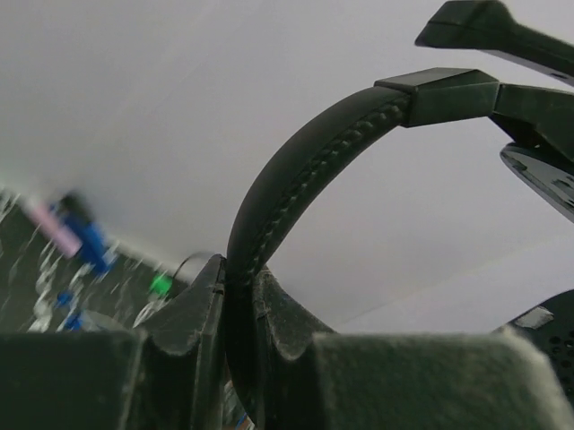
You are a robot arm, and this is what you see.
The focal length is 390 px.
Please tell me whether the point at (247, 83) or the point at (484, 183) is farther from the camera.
point at (484, 183)
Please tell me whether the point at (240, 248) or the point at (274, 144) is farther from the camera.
point at (274, 144)
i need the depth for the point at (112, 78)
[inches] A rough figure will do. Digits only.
20
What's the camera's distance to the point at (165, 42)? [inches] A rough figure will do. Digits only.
19
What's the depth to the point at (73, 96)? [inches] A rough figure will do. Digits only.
21
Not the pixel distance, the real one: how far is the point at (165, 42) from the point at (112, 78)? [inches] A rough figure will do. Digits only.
4
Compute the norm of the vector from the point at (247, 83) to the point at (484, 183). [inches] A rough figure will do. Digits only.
19
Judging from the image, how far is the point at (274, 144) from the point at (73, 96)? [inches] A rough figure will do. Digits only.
12
